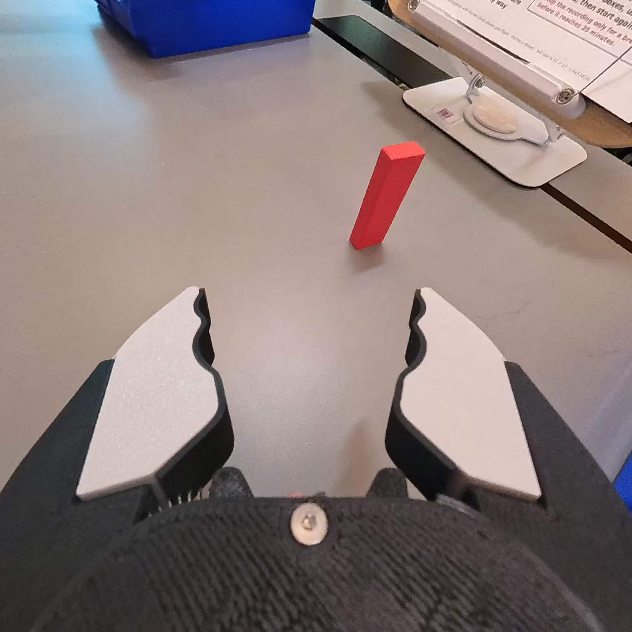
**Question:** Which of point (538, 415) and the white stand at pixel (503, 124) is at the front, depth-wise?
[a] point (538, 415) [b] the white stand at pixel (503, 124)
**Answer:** [a]

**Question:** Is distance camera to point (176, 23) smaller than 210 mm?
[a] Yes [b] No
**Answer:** [b]

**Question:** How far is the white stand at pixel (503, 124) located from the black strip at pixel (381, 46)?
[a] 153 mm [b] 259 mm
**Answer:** [b]

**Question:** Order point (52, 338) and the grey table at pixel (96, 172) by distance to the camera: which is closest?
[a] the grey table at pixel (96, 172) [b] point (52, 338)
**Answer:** [b]

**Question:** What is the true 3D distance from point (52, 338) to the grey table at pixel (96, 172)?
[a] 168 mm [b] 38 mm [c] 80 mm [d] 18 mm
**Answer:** [a]

